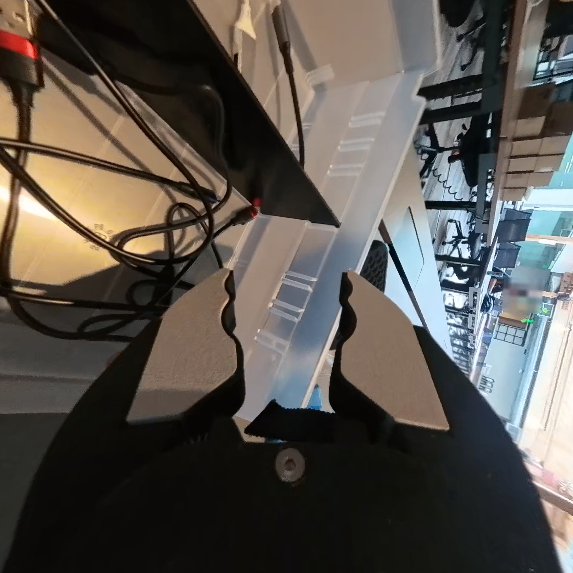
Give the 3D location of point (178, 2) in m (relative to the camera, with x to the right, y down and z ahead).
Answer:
(-0.034, -0.090, 0.080)

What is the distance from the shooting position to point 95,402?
64 millimetres

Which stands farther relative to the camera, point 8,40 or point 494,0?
point 494,0

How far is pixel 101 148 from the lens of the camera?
0.440 feet

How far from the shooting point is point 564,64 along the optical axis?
92.44 inches

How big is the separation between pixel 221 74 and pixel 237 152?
0.05 m

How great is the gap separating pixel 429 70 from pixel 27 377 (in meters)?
0.33

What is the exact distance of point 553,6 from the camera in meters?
1.94

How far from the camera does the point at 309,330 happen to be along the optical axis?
165mm

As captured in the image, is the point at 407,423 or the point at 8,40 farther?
the point at 8,40

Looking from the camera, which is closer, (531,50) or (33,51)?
(33,51)

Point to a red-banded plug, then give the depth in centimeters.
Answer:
(12, 50), 10.0 centimeters

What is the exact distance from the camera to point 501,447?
0.06 m

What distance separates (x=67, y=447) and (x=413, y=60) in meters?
0.28

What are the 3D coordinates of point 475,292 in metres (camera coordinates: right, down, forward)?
(2.590, 0.082, 3.460)

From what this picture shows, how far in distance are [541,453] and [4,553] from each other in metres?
6.86

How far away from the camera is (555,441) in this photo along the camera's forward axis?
4340 mm

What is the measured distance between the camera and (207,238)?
16.9 cm
